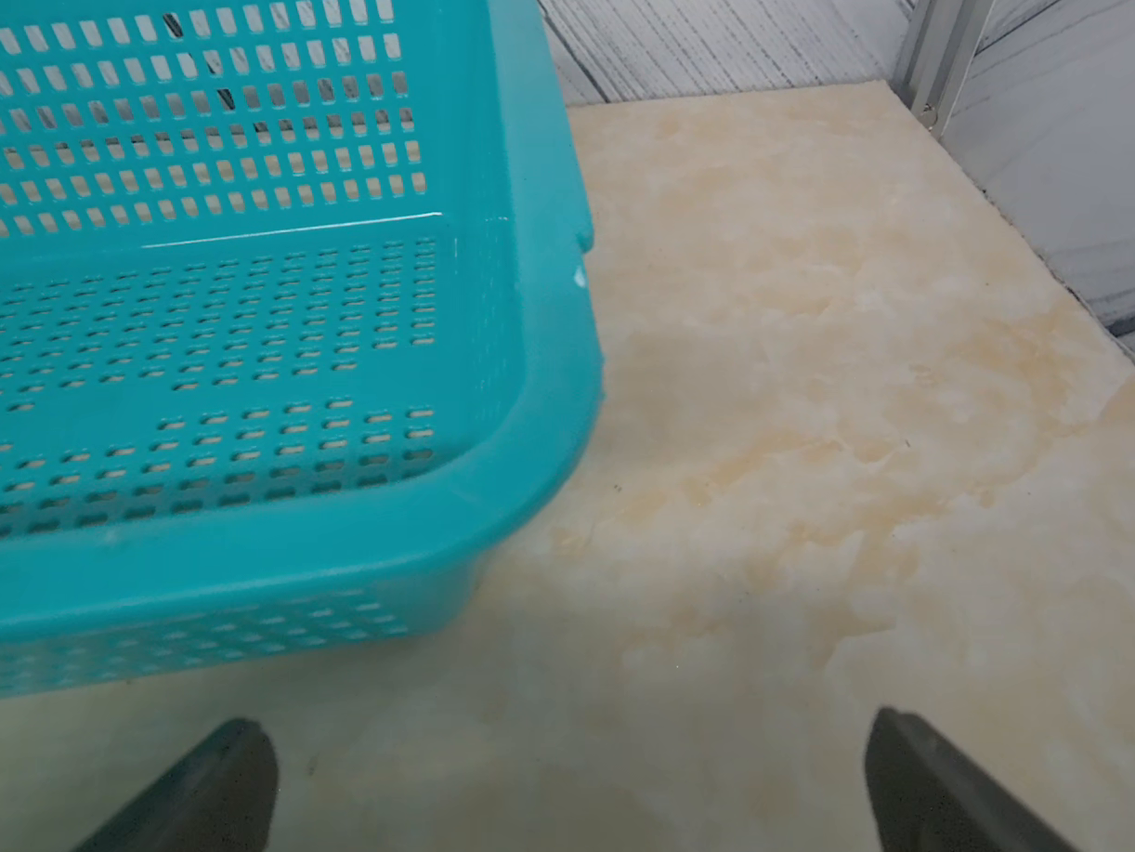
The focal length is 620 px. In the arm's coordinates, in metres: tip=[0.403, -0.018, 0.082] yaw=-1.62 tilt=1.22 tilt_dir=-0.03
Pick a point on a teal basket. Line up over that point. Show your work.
Teal basket: at (148, 371)
Where the gripper would land: (587, 824)
Gap right in the picture ≈ -0.170 m
Gap up in the picture ≈ 0.135 m
Picture right, in the arm's axes = (cos(yaw), sin(yaw)) = (cos(-1.62), sin(-1.62)) = (-0.049, -0.999)
Picture up, in the arm's axes = (-sin(yaw), cos(yaw)) = (0.999, -0.049)
Move = gap right · picture right + gap up · picture up = -0.170 · (-0.049, -0.999) + 0.135 · (0.999, -0.049) = (0.143, 0.163) m
Target = tip + move = (0.403, -0.018) + (0.143, 0.163) = (0.546, 0.145) m
Length of the move = √(0.143² + 0.163²) = 0.217 m
Lined up already (within 0.02 m)? 0.217 ≥ 0.02, so no
